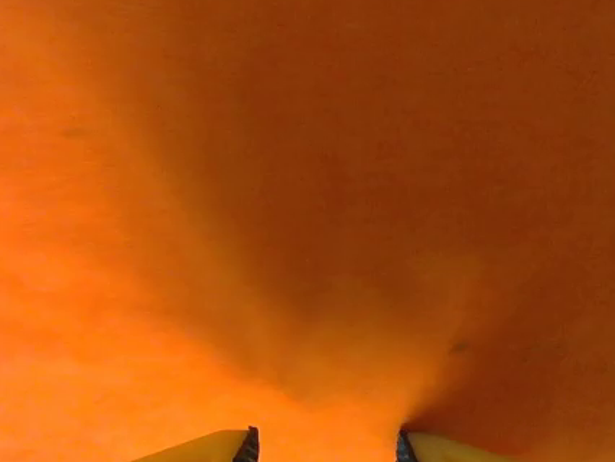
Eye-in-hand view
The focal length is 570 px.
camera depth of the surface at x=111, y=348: 0.103 meters.
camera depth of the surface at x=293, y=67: 0.062 meters.
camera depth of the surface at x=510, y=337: 0.075 meters.
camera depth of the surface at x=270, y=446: 0.108 meters.
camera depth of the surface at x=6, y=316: 0.108 meters.
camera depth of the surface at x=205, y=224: 0.078 meters.
